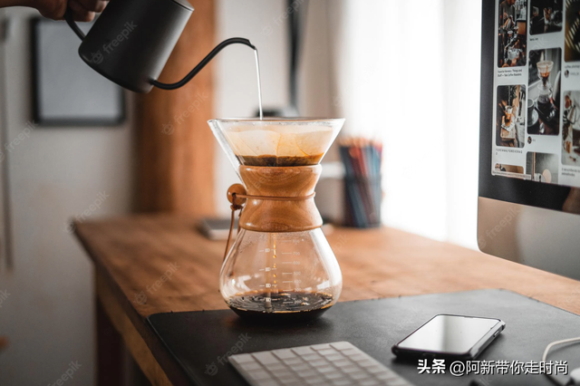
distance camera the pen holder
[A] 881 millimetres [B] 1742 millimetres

[B] 1742 millimetres

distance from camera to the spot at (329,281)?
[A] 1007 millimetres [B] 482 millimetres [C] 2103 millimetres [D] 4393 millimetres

[A] 1007 millimetres

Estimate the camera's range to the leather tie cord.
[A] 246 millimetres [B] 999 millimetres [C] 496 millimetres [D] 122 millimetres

[B] 999 millimetres

